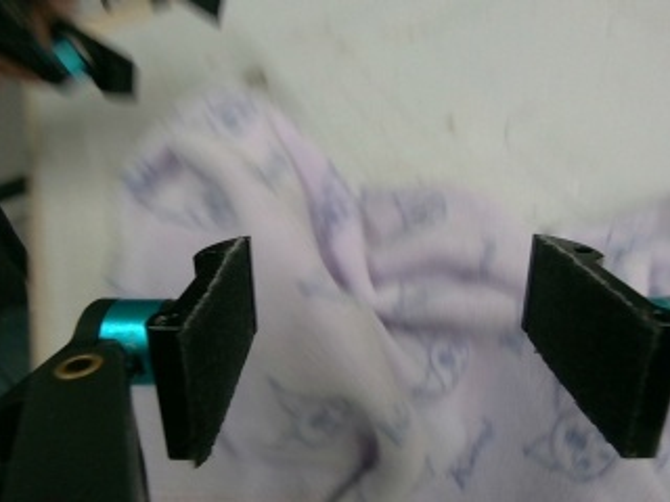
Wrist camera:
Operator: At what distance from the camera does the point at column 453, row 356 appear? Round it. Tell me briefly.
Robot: About 19 centimetres from the camera.
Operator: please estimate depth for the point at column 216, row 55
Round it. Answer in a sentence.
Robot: The camera is 37 centimetres from the point at column 216, row 55.
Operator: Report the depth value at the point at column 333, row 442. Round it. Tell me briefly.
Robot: 17 centimetres.
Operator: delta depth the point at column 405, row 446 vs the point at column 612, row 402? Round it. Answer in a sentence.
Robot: The point at column 405, row 446 is 9 centimetres farther back.
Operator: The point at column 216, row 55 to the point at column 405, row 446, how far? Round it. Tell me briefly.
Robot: Around 33 centimetres, point to point.
